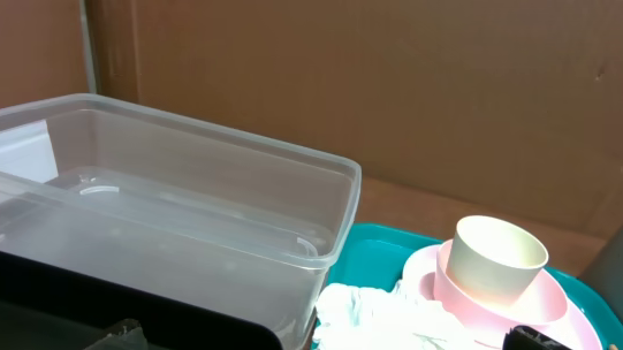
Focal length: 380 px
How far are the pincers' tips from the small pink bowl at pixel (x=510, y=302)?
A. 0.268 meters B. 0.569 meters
A
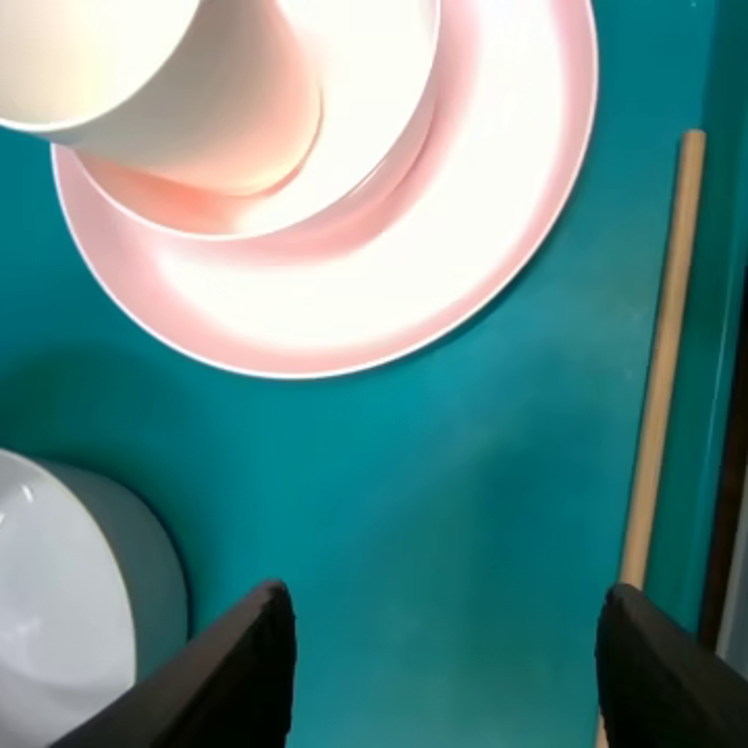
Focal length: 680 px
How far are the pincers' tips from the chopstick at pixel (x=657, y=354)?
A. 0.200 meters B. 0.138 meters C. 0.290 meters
B
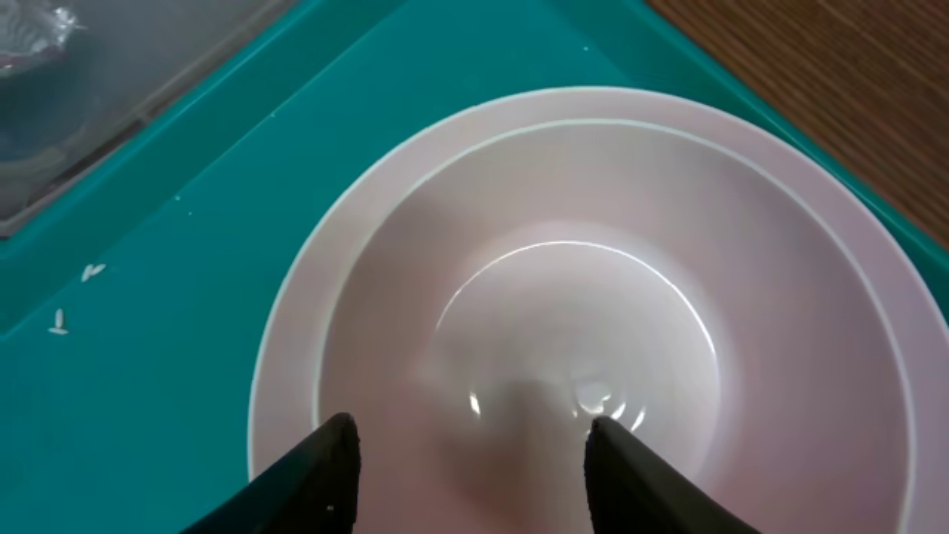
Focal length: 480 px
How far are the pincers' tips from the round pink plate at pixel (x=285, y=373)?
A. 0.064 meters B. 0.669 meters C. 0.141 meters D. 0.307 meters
A
